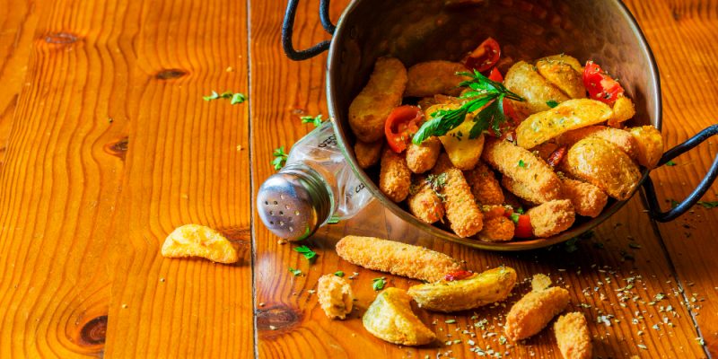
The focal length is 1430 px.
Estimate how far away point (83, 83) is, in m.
1.091
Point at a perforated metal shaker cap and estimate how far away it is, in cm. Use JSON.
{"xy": [293, 202], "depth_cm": 89.8}
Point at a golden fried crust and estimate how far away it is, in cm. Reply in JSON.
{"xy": [397, 258], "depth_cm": 90.0}
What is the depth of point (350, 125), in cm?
90.5
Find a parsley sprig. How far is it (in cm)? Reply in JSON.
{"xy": [474, 104], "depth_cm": 88.0}
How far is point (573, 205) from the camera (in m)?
0.866
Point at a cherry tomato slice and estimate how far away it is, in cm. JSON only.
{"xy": [402, 126], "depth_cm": 90.9}
